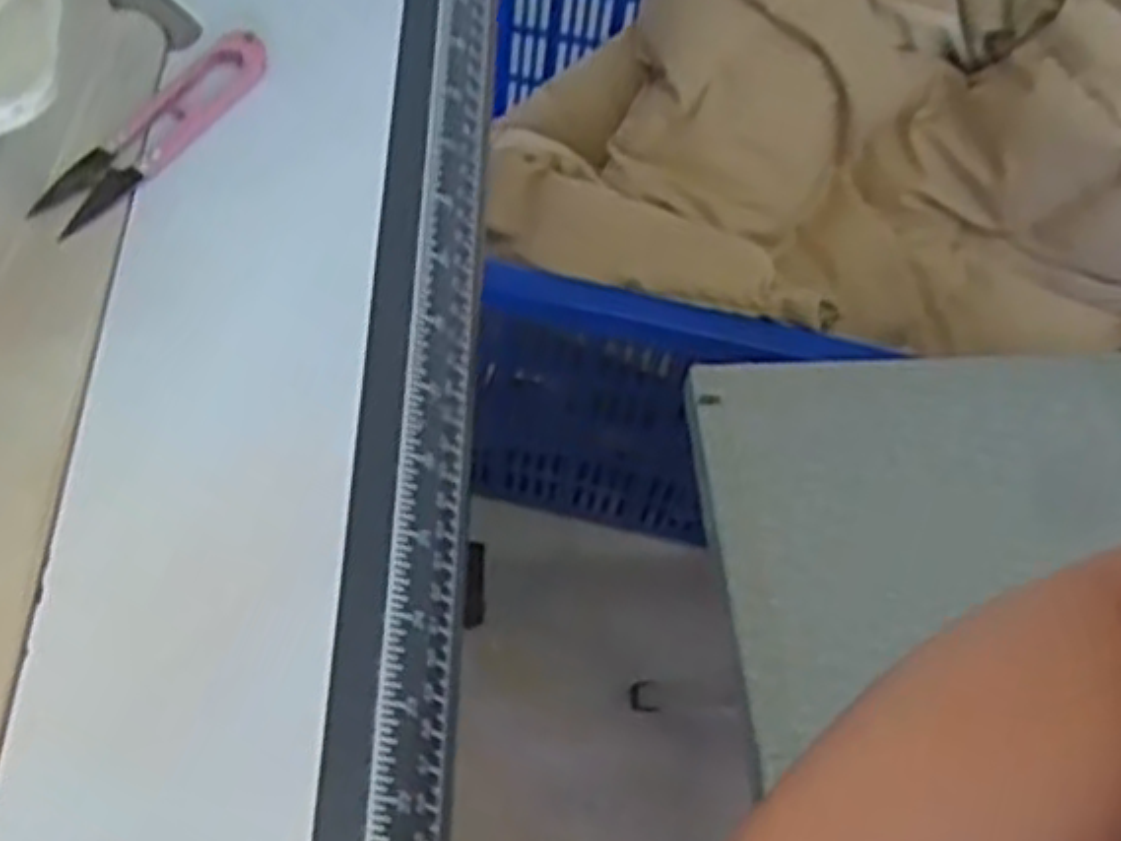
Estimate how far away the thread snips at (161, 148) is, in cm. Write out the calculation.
Edges: (35, 217), (252, 31)
Physical size ≈ 9.8 cm
Size in pixels = √((252 - 35)² + (217 - 31)²) = 286 px
Focal length ≈ 1220 px
Depth = focal length × physical size / size in pixels = 1220 × 9.8 / 286 = 41.8 cm
